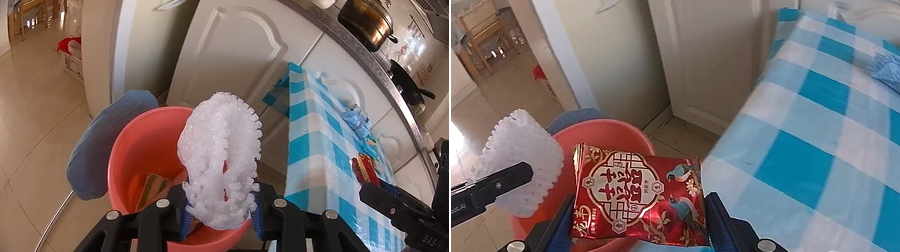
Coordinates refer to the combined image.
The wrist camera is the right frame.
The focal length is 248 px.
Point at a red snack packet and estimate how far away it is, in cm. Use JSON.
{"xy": [639, 195], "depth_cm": 11.0}
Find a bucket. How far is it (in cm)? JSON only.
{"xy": [603, 131], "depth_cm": 38.5}
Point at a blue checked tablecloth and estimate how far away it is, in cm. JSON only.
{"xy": [825, 175], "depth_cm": 15.5}
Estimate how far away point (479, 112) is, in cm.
163.1
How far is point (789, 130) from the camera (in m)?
0.190
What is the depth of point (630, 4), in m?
0.681
